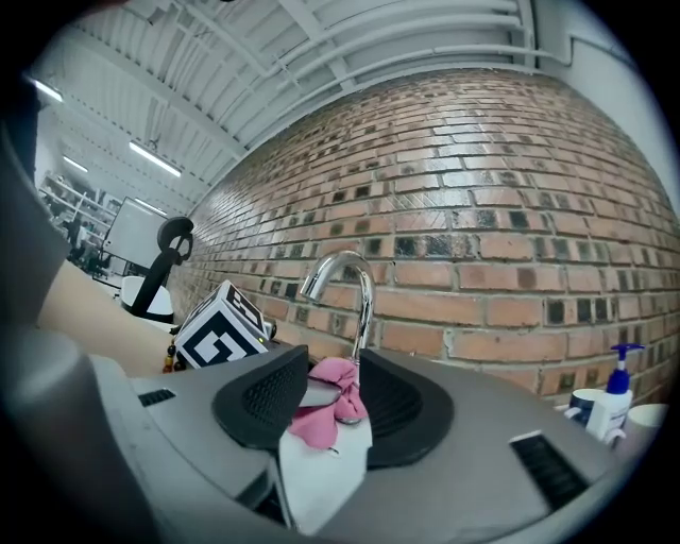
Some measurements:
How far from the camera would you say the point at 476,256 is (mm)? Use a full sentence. Looking through the camera, the point at 476,256 is about 249 millimetres away.
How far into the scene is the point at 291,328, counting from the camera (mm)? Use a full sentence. The estimated depth of the point at 291,328 from the camera is 404 millimetres.
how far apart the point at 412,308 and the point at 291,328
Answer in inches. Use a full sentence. The real-world distance between the point at 412,308 and the point at 291,328 is approximately 11.9 inches.
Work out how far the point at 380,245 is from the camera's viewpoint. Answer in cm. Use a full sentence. The point at 380,245 appears at a camera distance of 35.7 centimetres.
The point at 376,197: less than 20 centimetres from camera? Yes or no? no
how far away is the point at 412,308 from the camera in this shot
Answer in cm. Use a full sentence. Looking through the camera, the point at 412,308 is about 28.4 centimetres away.
